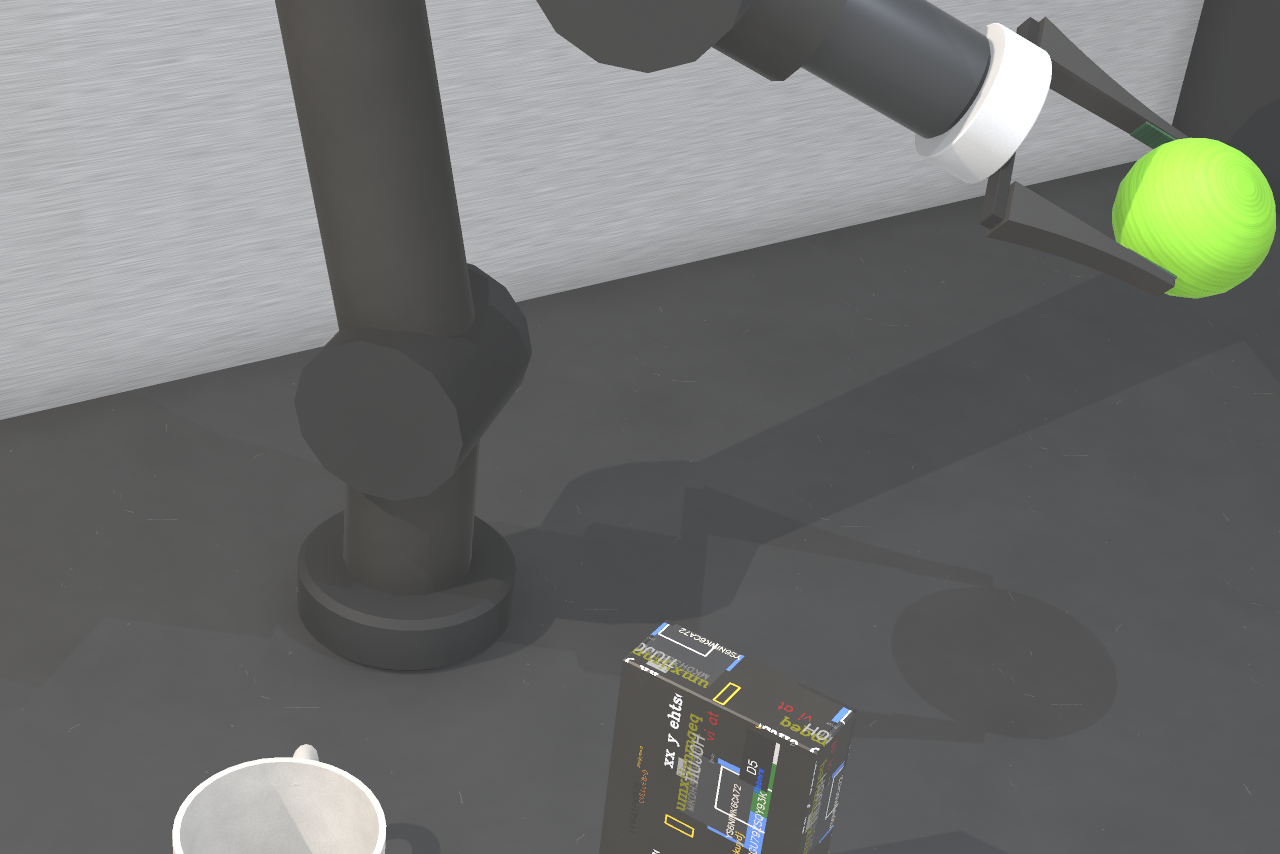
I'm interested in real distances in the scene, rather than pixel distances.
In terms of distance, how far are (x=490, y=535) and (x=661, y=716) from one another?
1.006ft

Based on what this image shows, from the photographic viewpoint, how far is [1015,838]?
1041mm

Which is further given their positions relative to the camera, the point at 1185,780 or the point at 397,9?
the point at 1185,780

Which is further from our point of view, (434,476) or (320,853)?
(434,476)

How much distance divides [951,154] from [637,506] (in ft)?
1.50

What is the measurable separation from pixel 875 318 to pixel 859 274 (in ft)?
0.22

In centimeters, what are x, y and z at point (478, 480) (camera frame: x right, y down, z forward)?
(-10.0, 3.3, 126.4)

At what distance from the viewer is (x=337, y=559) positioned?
112.4cm

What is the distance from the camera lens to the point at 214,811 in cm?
90.4

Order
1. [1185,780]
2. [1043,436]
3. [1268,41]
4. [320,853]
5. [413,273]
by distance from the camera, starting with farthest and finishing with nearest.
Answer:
[1268,41]
[1043,436]
[1185,780]
[413,273]
[320,853]

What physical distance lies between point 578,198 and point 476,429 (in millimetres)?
442

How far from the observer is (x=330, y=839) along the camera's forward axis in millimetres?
930

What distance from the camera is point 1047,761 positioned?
109.4 centimetres

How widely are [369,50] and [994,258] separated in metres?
0.76

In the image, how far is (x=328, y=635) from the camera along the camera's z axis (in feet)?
3.62

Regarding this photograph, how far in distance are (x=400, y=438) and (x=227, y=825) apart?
0.711 feet

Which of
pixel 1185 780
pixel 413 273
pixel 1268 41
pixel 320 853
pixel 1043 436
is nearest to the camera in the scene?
pixel 320 853

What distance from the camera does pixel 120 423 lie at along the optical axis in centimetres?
127.7

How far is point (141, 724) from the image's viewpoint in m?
1.05

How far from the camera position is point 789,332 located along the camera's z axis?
1.46 m

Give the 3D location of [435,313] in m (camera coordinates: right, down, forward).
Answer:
(-0.102, -0.057, 1.020)

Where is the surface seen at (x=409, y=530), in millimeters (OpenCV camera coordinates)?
(-122, 55, 1080)
